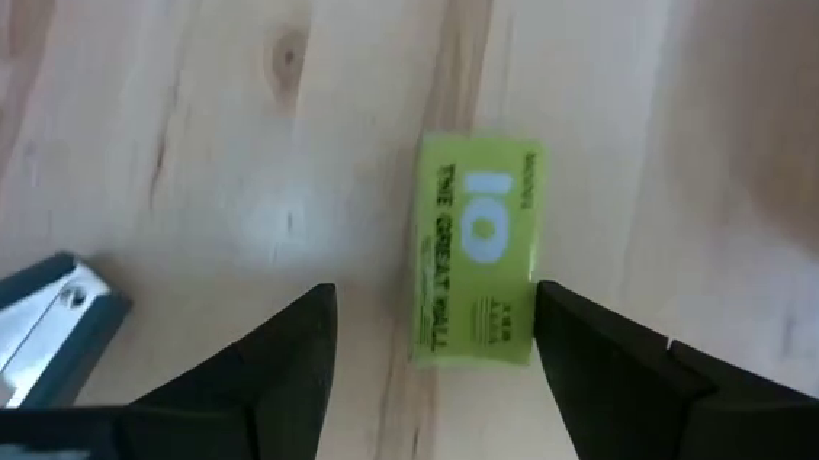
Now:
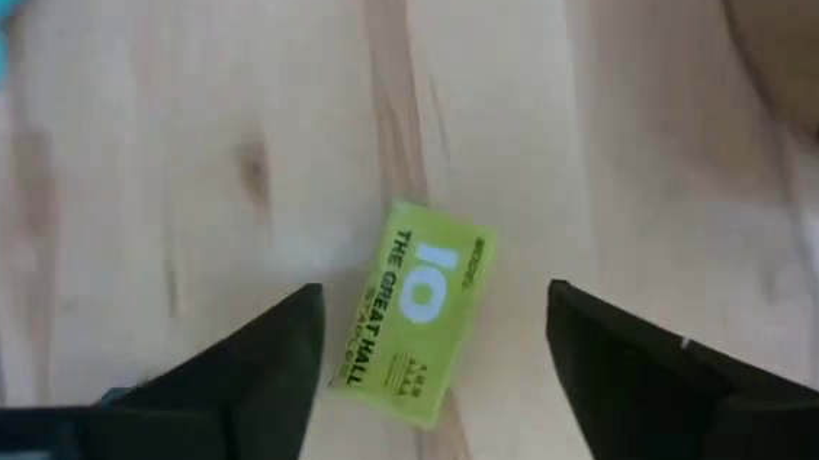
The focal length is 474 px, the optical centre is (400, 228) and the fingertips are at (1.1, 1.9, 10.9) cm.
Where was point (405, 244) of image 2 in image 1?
[451, 179]
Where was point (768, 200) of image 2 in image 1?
[813, 249]
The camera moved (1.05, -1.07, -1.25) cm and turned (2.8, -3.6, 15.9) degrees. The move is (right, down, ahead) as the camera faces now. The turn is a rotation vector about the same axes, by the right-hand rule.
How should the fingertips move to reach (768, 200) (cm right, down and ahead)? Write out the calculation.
Same point in image 1: (813, 249)
Lens distortion: small
With the camera's turn undone = (813, 249) rotated by (-2.8, 3.6, -15.9) degrees = (859, 149)
Parallax in x = 859 − 768 = 91 px
Pixels from centre = 859 − 400 = 459 px
Depth = (focal length × move right − pixels from centre × move ahead) / parallax = (474 × 1.05 − 459 × (-1.25)) / 91 = (497.7 − (-573.75)) / 91 = 1071.45 / 91 = 11.8 cm
Right of the camera = (x − centre x) × depth / focal length = (768 − 400) × 11.8 / 474 = 9.2 cm
Down from the camera = (y − centre y) × depth / focal length = (200 − 228) × 11.8 / 474 = -0.7 cm
From the fingertips = (right, down, depth) − fingertips = (9.2, -0.7, 11.8) − (1.1, 1.9, 10.9) = (8.1, -2.6, 0.9) cm
Would closing now pinch that exact spot? no
